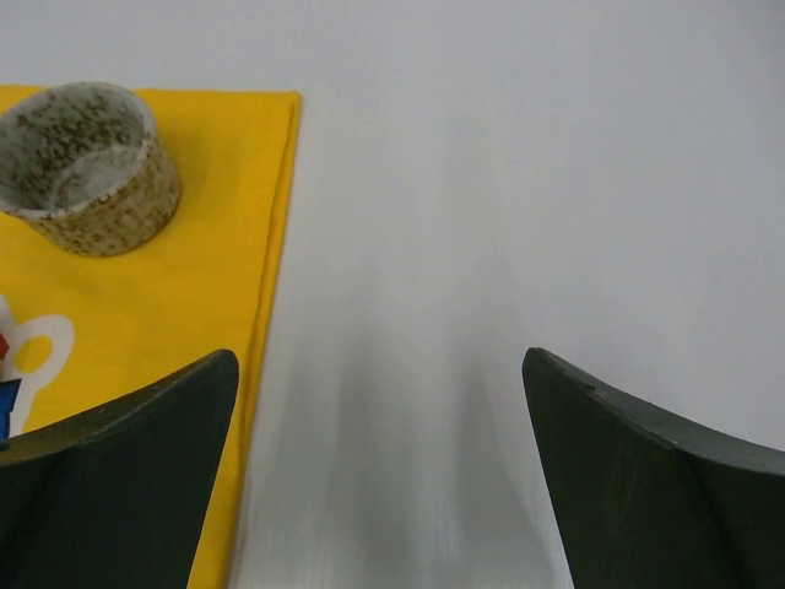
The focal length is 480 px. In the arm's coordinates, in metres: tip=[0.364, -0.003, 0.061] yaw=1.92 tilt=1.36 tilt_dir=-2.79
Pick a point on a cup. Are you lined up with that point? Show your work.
Cup: at (88, 172)
Where the gripper would land, going straight down: (383, 403)
Gap right in the image ≈ -0.143 m
Gap up in the image ≈ 0.110 m
Image right, in the arm's axes = (cos(yaw), sin(yaw)) = (cos(1.92), sin(1.92)) = (-0.342, 0.940)
Image up, in the arm's axes = (-sin(yaw), cos(yaw)) = (-0.940, -0.342)
Move = gap right * image right + gap up * image up = -0.143 * (-0.342, 0.940) + 0.110 * (-0.940, -0.342) = (-0.054, -0.172) m
Goal = tip + move = (0.364, -0.003) + (-0.054, -0.172) = (0.310, -0.175) m
Distance to move = sqrt((-0.054)^2 + (-0.172)^2) = 0.180 m
Lined up (within 0.02 m)? 0.180 >= 0.02, so no
